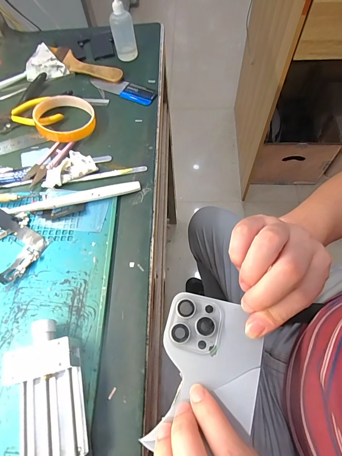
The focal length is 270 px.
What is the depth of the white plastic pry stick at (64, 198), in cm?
33.7
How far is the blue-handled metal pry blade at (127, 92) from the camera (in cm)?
43.1
